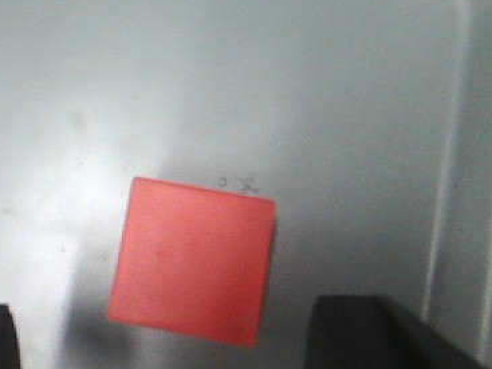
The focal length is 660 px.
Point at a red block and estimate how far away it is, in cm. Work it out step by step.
Position in the image: (192, 274)
Edges: (121, 249), (265, 274)
Span in pixels = √((265 − 121)² + (274 − 249)²) = 146 px
True span ≈ 3.4 cm
Depth = focal length × true span / span in pixels = 660 × 3.4 / 146 = 15.4 cm
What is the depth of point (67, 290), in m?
0.198
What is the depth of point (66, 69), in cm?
20.5
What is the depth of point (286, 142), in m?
0.198
